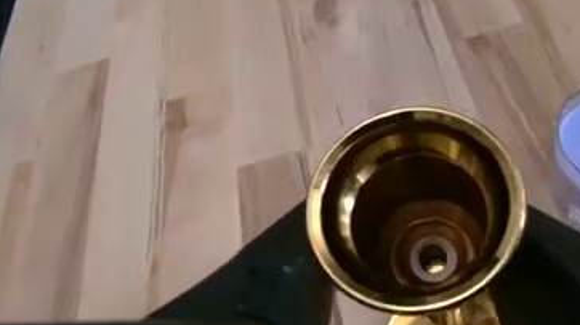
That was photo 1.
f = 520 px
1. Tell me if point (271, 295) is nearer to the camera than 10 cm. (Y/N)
Y
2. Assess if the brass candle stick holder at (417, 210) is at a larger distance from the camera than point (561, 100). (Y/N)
N
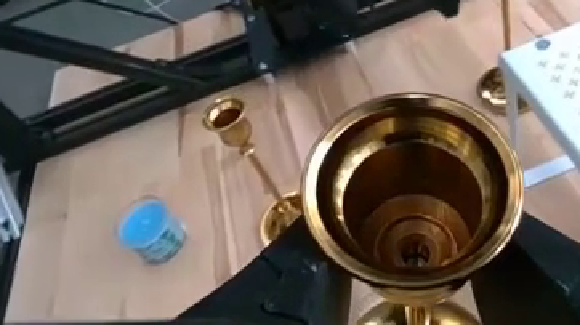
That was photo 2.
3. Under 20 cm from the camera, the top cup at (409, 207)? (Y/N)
Y
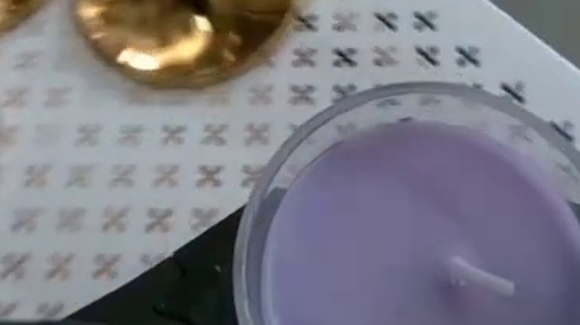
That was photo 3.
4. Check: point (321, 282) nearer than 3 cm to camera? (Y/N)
N
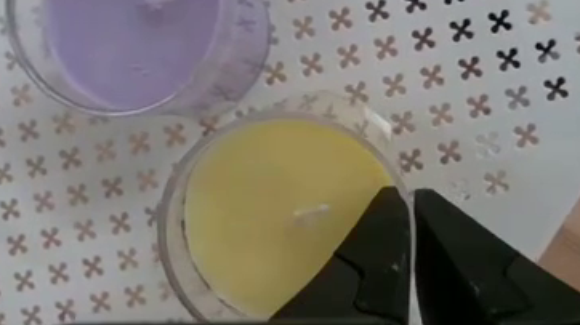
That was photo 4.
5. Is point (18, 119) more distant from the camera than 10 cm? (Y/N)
Y
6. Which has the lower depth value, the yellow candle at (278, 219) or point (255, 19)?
The yellow candle at (278, 219) is the nearer one.
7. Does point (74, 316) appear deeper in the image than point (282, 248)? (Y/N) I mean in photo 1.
Y
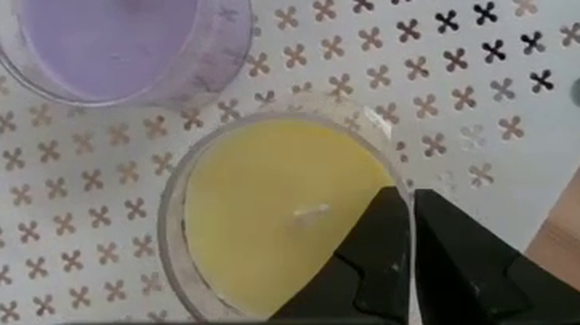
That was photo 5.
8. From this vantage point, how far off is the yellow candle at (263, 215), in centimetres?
The depth is 11.5 cm.
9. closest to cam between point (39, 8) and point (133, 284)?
Point (39, 8) is the nearer one.
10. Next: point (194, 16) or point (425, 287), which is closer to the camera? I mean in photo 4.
Looks like point (425, 287).
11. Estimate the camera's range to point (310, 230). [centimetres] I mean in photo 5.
Its depth is about 11.3 cm.
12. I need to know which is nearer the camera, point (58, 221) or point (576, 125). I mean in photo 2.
Point (576, 125) is nearer the lens.
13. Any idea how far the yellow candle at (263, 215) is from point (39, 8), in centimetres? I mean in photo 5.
My estimate is 7.3 cm.
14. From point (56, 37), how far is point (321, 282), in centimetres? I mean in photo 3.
My estimate is 12.4 cm.
